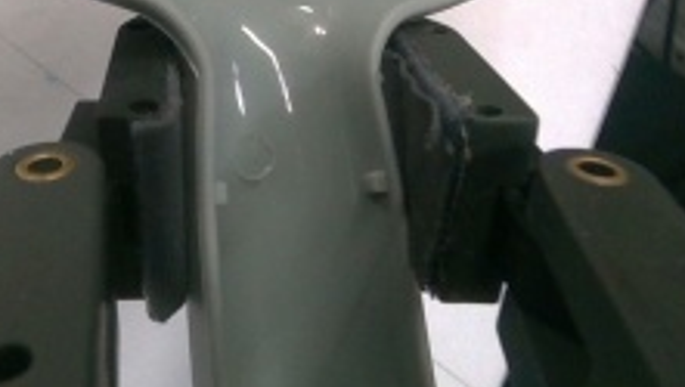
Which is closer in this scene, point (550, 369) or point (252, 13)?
point (550, 369)

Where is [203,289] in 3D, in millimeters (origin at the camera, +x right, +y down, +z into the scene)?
(-17, 11, 80)

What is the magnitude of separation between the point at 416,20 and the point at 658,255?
53mm

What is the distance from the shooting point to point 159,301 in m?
0.080

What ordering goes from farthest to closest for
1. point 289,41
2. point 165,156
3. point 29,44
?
point 29,44, point 289,41, point 165,156

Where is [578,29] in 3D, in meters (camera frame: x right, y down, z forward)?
(0.090, -0.064, 0.271)

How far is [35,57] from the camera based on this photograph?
0.582 feet

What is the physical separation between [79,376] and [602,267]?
0.046m

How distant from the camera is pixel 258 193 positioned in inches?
3.37

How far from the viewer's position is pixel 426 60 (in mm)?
92

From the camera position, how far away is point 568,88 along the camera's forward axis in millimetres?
255

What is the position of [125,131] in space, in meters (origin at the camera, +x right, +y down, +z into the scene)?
(-0.024, -0.007, 0.072)

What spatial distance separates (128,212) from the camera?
7.6 centimetres

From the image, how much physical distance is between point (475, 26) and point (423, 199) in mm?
180

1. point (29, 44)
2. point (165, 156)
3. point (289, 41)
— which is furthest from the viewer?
point (29, 44)

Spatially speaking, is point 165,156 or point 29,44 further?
point 29,44

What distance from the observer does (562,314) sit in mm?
73

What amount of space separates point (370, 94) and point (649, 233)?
39 millimetres

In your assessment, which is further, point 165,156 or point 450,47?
point 450,47

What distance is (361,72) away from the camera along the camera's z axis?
0.315 ft

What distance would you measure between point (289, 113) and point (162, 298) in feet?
0.098

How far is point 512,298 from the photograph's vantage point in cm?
8.4
